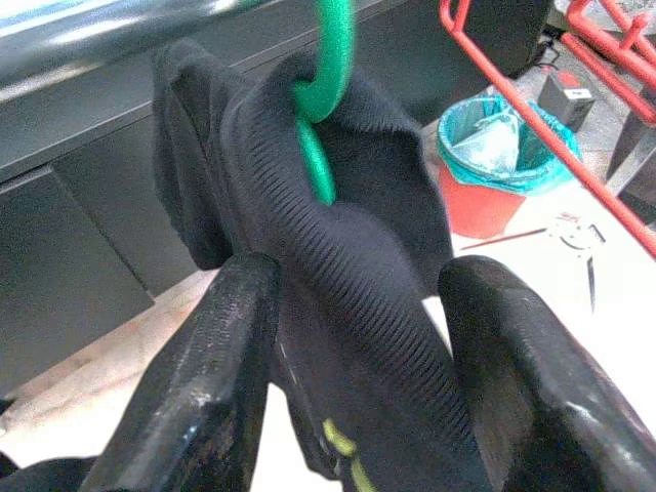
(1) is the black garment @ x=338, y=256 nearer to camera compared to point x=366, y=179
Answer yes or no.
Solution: yes
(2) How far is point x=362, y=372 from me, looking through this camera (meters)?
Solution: 0.093 meters
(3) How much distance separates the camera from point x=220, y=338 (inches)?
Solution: 2.4 inches
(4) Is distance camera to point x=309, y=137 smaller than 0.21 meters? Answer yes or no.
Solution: yes
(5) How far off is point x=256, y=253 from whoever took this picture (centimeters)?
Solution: 8.3 centimeters
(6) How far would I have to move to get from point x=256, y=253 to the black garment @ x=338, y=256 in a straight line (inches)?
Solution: 0.7 inches
